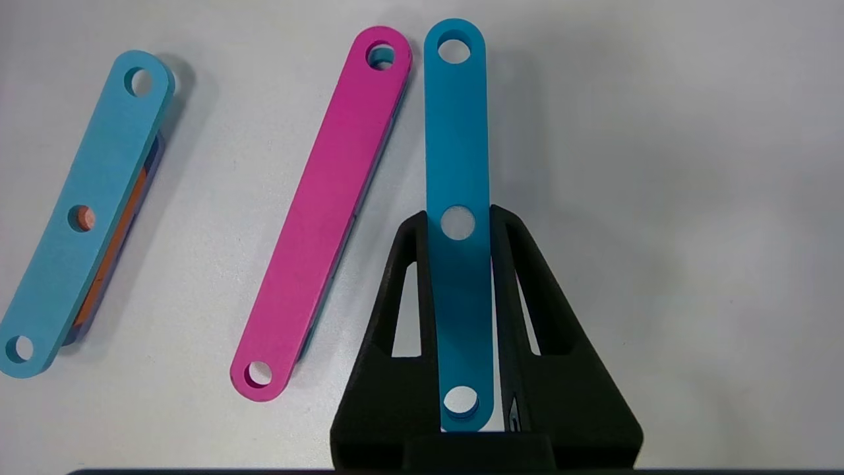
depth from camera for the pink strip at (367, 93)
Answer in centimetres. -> approx. 13.6 centimetres
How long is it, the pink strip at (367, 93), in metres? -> approx. 0.129 metres
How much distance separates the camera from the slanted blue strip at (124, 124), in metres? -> approx. 0.140 metres
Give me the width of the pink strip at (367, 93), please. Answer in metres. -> approx. 0.020 metres
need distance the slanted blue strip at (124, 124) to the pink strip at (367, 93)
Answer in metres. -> approx. 0.081 metres
